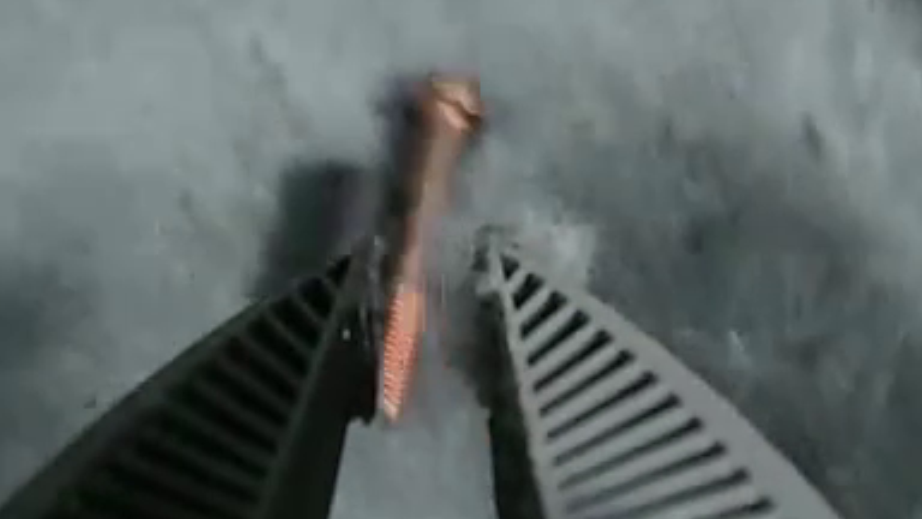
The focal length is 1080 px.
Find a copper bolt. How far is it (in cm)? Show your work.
Location: (450, 111)
Edge pixels: (405, 399), (453, 78)
Size in the image = √((453 − 405)² + (399 − 78)²) = 325 px
Physical size ≈ 6.8 cm
Depth = focal length × physical size ÷ size in the image = 1080 × 6.8 ÷ 325 = 22.6 cm
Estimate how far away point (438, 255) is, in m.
0.23
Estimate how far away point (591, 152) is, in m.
0.24
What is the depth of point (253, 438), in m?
0.10
